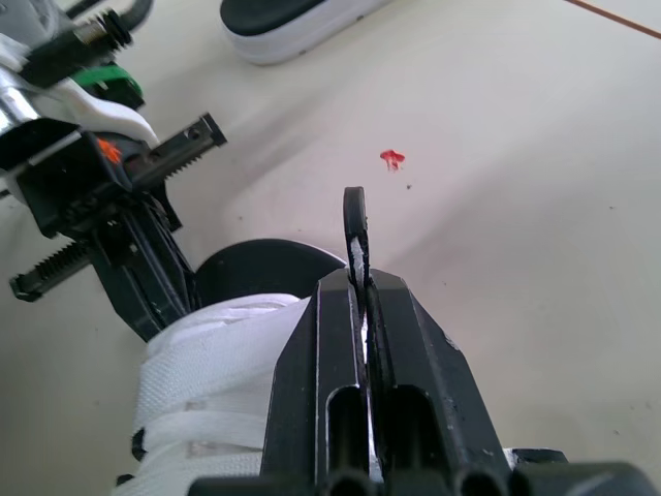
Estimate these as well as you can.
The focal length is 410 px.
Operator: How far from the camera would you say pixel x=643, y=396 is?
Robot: 11.8 centimeters
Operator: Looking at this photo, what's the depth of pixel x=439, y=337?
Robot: 7.4 centimeters
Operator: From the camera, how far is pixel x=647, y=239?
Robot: 13.6 centimeters
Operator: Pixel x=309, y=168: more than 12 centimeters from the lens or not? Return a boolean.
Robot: True
